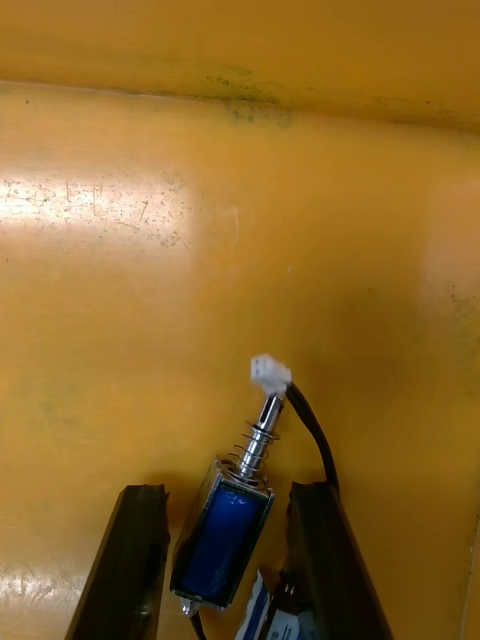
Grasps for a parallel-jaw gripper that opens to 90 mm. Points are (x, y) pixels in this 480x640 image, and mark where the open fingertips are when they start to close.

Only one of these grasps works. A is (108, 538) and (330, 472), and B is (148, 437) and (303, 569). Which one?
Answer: A

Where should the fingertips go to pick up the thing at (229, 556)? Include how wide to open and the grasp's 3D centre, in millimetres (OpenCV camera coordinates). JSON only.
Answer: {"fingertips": [[164, 460], [299, 516]], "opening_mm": 39, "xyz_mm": [1, 47, 104]}

